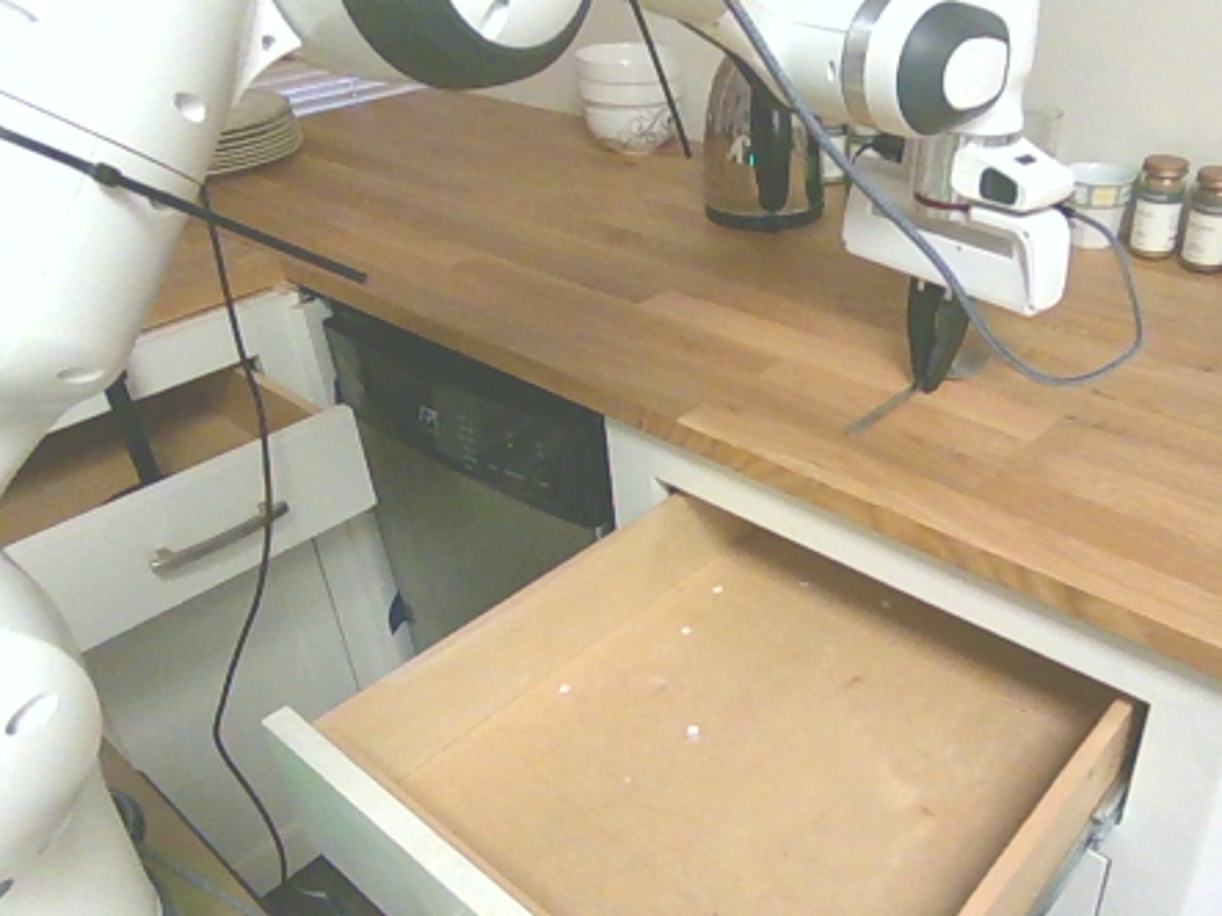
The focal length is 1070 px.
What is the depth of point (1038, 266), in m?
0.774
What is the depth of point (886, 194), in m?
0.860
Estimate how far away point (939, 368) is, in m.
0.887
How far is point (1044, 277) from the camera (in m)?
0.780
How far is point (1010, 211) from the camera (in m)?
0.771
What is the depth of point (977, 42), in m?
0.688
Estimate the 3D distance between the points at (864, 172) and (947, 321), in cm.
13.9
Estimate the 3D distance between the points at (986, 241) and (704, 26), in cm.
26.5
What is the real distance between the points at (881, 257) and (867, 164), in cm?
7.8
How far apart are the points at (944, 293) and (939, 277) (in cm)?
1.6
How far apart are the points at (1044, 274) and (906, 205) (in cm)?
13.5
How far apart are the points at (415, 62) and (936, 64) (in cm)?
38.9
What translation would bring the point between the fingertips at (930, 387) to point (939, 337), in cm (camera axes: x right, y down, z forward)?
0.1, -3.8, -3.8
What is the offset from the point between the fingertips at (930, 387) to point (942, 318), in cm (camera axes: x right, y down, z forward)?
0.1, -5.2, -4.7
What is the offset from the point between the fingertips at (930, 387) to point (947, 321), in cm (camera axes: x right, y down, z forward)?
0.5, -5.0, -5.0
